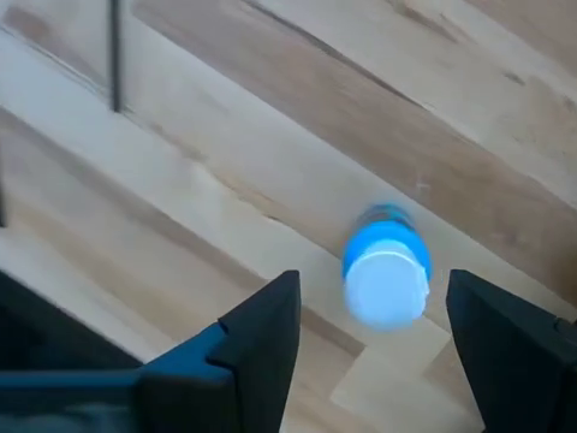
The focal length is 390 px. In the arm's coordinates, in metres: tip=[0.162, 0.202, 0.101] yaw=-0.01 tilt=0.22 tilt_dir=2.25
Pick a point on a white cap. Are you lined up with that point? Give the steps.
White cap: at (387, 282)
Where the gripper would land: (383, 267)
Gap right in the image ≈ 0.001 m
Gap up in the image ≈ -0.005 m
Image right, in the arm's axes = (cos(yaw), sin(yaw)) = (cos(-0.01), sin(-0.01)) = (1.000, -0.010)
Image up, in the arm's axes = (-sin(yaw), cos(yaw)) = (0.010, 1.000)
Move = gap right × image right + gap up × image up = 0.001 × (1.000, -0.010) + (-0.005) × (0.010, 1.000) = (0.001, -0.005) m
Target = tip + move = (0.162, 0.202) + (0.001, -0.005) = (0.163, 0.197) m
Distance to move = √(0.001² + (-0.005)²) = 0.005 m
Lined up (within 0.02 m)? 0.005 < 0.02, so yes
